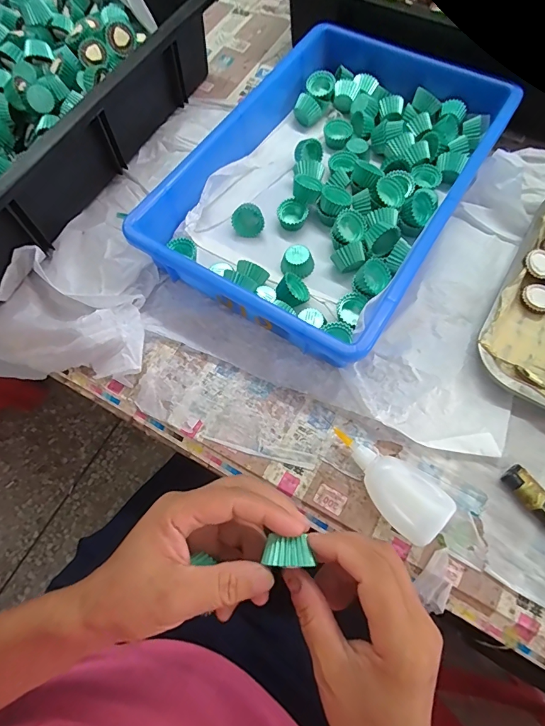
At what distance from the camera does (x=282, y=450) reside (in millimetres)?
331

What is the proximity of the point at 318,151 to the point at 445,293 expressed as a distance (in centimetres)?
21.3

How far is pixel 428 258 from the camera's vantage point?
38.3 cm

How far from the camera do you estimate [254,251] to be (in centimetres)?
41.3

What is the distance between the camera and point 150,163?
0.458m

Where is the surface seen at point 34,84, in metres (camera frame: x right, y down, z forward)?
(-0.242, -0.283, 0.400)

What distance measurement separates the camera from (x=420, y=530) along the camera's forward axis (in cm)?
28.2

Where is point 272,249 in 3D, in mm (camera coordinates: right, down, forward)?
(0, -120, 415)

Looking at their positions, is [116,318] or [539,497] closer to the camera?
[539,497]

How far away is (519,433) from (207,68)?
1.838 ft

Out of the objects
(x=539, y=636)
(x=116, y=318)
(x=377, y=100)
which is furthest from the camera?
(x=377, y=100)

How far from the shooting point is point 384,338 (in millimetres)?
364

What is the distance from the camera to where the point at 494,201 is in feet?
1.307

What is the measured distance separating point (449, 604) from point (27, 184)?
48.1 cm

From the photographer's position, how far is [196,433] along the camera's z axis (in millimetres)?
340

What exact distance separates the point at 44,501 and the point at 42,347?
0.844m

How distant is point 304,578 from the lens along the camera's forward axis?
0.241 metres

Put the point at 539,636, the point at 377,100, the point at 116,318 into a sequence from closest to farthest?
the point at 539,636 < the point at 116,318 < the point at 377,100

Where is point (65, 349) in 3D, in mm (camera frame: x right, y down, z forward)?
(-187, -12, 355)

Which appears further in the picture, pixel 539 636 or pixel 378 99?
pixel 378 99

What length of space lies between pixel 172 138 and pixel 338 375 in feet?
1.141

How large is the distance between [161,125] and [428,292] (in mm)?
372
